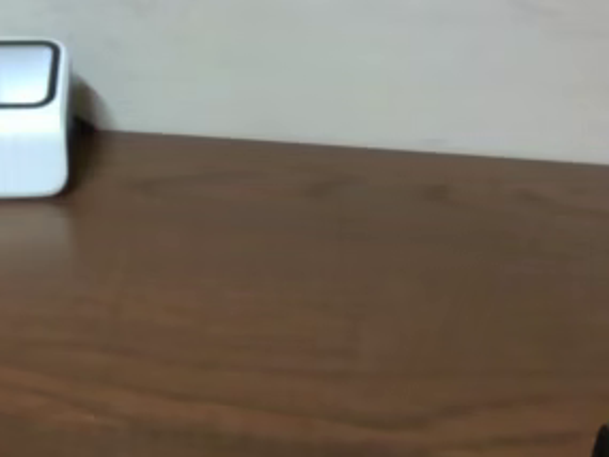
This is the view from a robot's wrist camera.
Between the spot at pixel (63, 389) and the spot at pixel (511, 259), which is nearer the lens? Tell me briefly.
the spot at pixel (63, 389)

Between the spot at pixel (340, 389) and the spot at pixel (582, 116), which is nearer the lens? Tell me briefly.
the spot at pixel (340, 389)

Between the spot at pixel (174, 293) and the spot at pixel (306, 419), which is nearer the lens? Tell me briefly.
the spot at pixel (306, 419)

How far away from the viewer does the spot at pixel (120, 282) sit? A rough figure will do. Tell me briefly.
It's 407 mm away.

